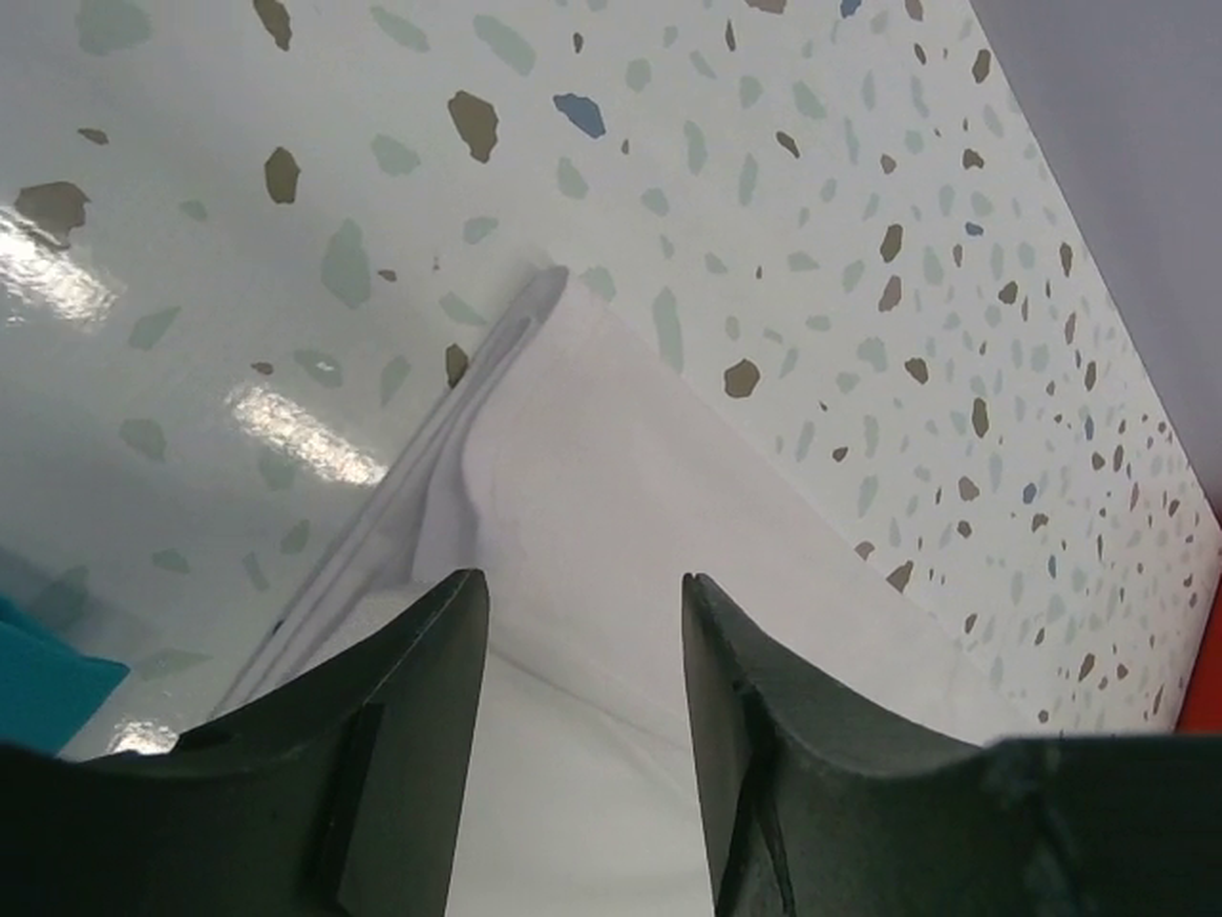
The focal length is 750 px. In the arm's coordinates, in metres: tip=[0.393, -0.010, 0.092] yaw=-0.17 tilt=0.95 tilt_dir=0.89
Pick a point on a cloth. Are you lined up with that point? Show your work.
Cloth: pixel (52, 686)
Where the gripper would land if lowered straight down: (428, 536)
Error right in the image ≈ -0.088 m
Error up in the image ≈ -0.021 m
Image right, in the arm's axes = (cos(yaw), sin(yaw)) = (cos(-0.17), sin(-0.17)) = (0.986, -0.169)
Image up, in the arm's axes = (-sin(yaw), cos(yaw)) = (0.169, 0.986)
Move = error right × image right + error up × image up = -0.088 × (0.986, -0.169) + (-0.021) × (0.169, 0.986) = (-0.090, -0.006) m
New position = tip + move = (0.393, -0.010) + (-0.090, -0.006) = (0.303, -0.016) m
Length of the move = √((-0.090)² + (-0.006)²) = 0.090 m
Lined up (within 0.02 m)? 0.090 ≥ 0.02, so no
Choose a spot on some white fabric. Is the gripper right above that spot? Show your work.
White fabric: pixel (587, 482)
Where the gripper would land if lowered straight down: (428, 536)
Error right in the image ≈ 0.055 m
Error up in the image ≈ 0.013 m
Image right, in the arm's axes = (cos(yaw), sin(yaw)) = (cos(-0.17), sin(-0.17)) = (0.986, -0.169)
Image up, in the arm's axes = (-sin(yaw), cos(yaw)) = (0.169, 0.986)
Move = error right × image right + error up × image up = 0.055 × (0.986, -0.169) + 0.013 × (0.169, 0.986) = (0.056, 0.004) m
New position = tip + move = (0.393, -0.010) + (0.056, 0.004) = (0.449, -0.006) m
Length of the move = √(0.056² + 0.004²) = 0.056 m
Lined up (within 0.02 m)? 0.056 ≥ 0.02, so no
